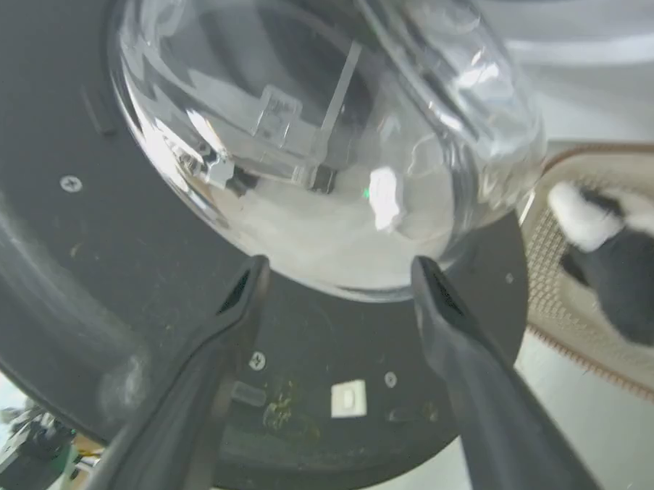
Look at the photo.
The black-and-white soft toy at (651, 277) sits 36.0 cm from the camera.
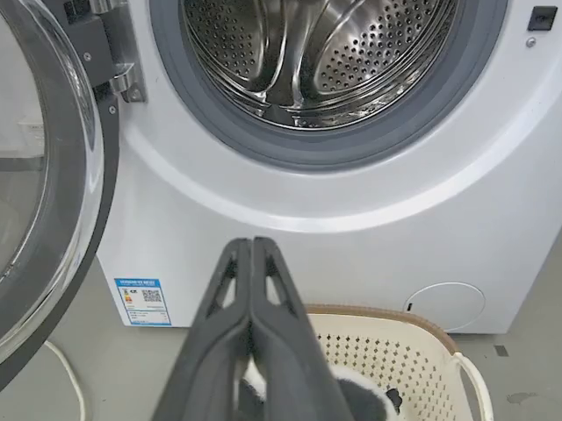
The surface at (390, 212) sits 53.9 cm from the camera.
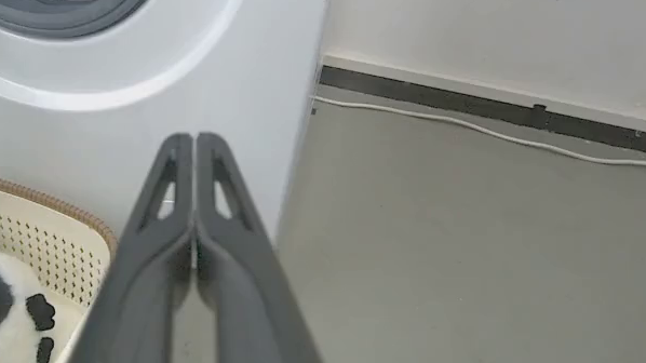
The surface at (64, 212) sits 55.0 cm from the camera.
